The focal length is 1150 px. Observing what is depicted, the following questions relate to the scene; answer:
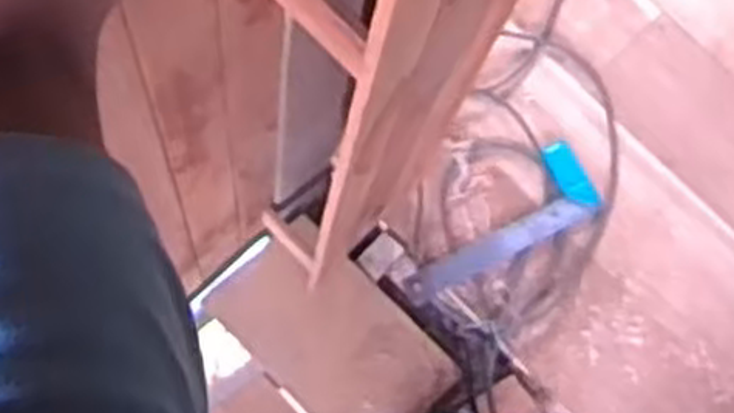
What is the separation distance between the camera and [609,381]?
1481mm

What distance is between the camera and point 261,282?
1.46 metres

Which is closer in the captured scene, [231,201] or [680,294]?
[231,201]

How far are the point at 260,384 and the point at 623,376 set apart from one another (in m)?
0.46

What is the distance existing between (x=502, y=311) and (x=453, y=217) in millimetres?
140

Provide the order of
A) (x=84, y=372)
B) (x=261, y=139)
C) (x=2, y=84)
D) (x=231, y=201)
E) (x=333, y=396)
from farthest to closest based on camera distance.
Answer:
(x=333, y=396) > (x=231, y=201) > (x=261, y=139) > (x=2, y=84) > (x=84, y=372)

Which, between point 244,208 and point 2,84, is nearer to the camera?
point 2,84

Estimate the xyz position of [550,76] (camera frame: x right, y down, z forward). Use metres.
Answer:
(0.256, -0.181, 1.625)

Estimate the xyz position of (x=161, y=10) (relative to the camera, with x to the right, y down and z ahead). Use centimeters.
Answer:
(-12.5, -11.9, 69.1)

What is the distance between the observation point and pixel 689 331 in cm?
150.4

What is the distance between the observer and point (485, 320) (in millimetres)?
1508

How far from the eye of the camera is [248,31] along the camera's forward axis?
83.2 centimetres

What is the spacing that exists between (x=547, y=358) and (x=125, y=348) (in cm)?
125.5

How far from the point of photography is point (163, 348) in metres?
0.29

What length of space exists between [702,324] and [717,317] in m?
0.02

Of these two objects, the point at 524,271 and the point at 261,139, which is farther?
the point at 524,271

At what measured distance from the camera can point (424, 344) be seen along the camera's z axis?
1481 millimetres

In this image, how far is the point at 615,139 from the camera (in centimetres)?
160.0

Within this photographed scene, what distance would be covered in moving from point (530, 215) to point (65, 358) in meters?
1.32

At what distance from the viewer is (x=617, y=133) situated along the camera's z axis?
160.5cm

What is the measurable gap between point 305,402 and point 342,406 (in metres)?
0.05

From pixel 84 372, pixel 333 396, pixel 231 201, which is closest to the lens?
pixel 84 372

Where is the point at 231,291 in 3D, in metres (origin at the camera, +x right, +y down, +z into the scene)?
(-0.178, 0.112, 1.507)
